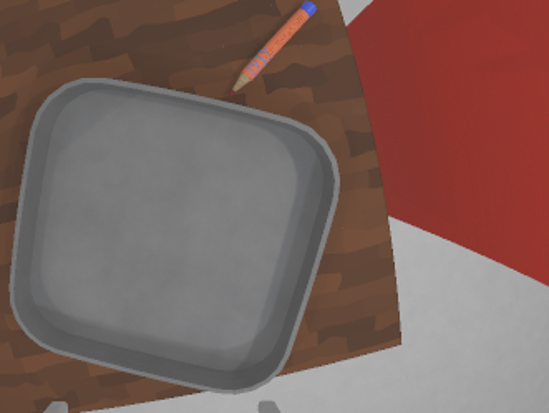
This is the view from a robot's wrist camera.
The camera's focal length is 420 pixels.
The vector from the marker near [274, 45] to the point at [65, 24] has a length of 22 centimetres.
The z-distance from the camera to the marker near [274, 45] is 40 centimetres.
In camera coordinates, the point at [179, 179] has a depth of 42 centimetres.
